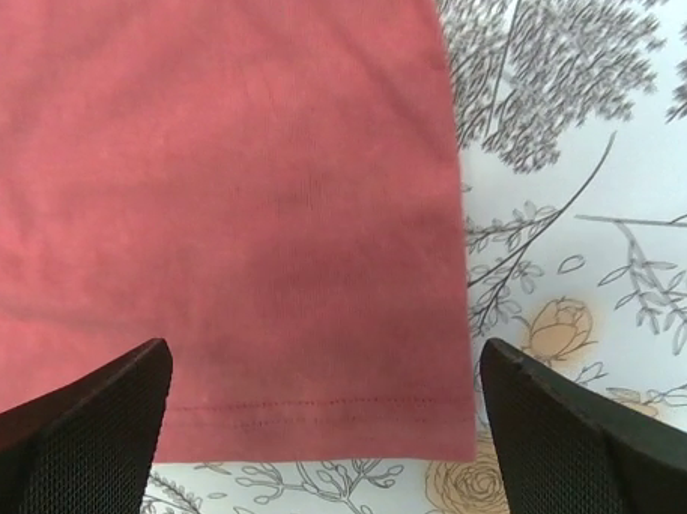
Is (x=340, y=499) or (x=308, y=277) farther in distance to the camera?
(x=340, y=499)

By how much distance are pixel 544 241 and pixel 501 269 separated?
14mm

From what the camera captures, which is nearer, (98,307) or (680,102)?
(680,102)

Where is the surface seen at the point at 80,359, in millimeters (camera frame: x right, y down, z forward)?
(-84, 33, 185)

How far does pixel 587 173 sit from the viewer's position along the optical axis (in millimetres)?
154

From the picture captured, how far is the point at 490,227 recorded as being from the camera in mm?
161

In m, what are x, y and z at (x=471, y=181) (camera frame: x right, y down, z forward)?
(0.034, -0.020, 0.157)

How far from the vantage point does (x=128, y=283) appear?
6.90 inches

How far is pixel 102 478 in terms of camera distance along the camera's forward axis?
10.4cm

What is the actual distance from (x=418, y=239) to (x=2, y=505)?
117 millimetres

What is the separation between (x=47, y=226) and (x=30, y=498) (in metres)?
0.110

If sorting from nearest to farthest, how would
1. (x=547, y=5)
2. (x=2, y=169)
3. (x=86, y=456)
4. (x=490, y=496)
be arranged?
1. (x=86, y=456)
2. (x=547, y=5)
3. (x=2, y=169)
4. (x=490, y=496)

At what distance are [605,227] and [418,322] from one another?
5.6 cm

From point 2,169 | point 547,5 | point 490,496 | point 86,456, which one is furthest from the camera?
point 490,496

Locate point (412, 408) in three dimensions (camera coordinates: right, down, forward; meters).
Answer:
(0.021, 0.046, 0.179)

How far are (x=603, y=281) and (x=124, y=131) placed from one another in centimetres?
13.7

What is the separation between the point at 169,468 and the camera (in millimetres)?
197

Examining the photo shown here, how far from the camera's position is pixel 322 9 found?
147 millimetres

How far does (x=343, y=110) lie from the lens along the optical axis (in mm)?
154

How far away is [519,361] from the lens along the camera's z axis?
0.125m

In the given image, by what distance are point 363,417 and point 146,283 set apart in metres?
0.077

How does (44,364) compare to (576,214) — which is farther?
(44,364)

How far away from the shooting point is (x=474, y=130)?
0.502 ft
